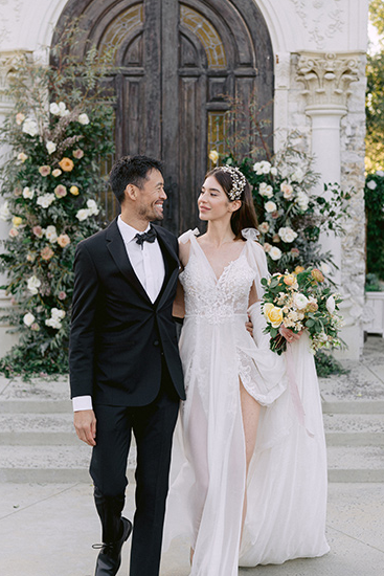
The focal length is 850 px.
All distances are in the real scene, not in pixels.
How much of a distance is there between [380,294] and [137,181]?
612 centimetres

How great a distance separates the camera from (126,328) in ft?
11.8

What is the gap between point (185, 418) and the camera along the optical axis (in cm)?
401

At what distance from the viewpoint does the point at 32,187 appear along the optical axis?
737 cm

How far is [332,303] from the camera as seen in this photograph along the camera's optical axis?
4.08 meters

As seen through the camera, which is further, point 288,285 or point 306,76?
point 306,76

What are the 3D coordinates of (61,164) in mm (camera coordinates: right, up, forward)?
(-1134, 1066, 7276)

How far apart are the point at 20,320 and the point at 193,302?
13.5ft

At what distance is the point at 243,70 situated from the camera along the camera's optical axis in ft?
26.6

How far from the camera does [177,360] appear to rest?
375 cm

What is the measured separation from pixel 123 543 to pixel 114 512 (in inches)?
18.7

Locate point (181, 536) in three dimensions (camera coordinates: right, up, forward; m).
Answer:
(-0.05, -1.21, 4.17)

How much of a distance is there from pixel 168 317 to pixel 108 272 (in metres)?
0.35

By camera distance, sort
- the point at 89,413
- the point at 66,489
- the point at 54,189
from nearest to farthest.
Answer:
1. the point at 89,413
2. the point at 66,489
3. the point at 54,189

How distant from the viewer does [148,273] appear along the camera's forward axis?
11.9 feet

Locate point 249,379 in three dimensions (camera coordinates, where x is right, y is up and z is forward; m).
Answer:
(0.27, -0.43, 4.03)

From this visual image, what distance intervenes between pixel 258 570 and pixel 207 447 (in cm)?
73

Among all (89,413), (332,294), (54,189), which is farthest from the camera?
(54,189)

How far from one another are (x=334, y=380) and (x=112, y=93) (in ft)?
11.3

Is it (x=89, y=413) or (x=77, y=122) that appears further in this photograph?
(x=77, y=122)

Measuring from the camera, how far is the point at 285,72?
8.05 metres

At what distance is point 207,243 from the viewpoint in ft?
13.7

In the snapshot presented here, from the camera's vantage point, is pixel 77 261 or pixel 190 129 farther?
pixel 190 129
